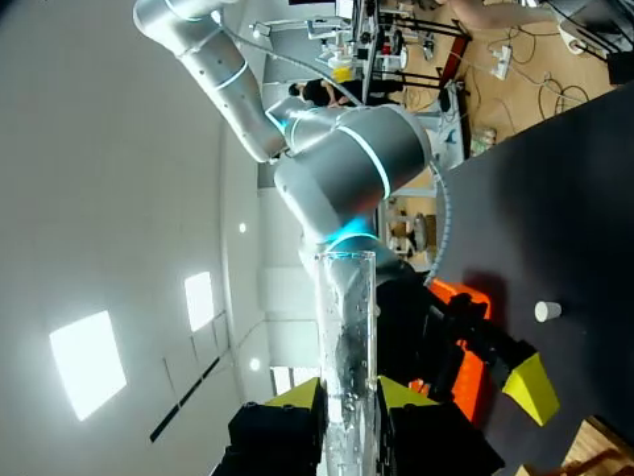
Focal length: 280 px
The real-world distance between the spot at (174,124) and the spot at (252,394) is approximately 4.13 meters.
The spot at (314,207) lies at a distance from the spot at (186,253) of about 2.98 meters.
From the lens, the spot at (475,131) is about 1.68 meters away.
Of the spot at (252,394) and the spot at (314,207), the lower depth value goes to the spot at (314,207).
